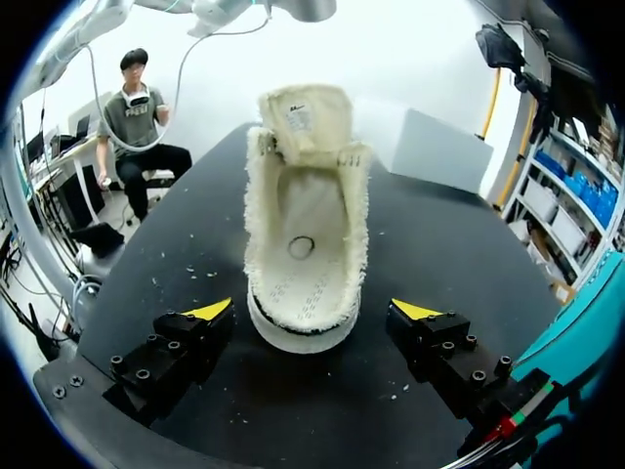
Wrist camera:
Less than 13 cm between the lens and the spot at pixel (421, 241)? -> no
How far away from the viewer does the spot at pixel (480, 257) sit? -> 22 cm
Length of the straight line joining the spot at pixel (395, 241) and the spot at pixel (421, 241)? -> 4 cm
depth from camera for the spot at pixel (278, 398) -> 9 cm
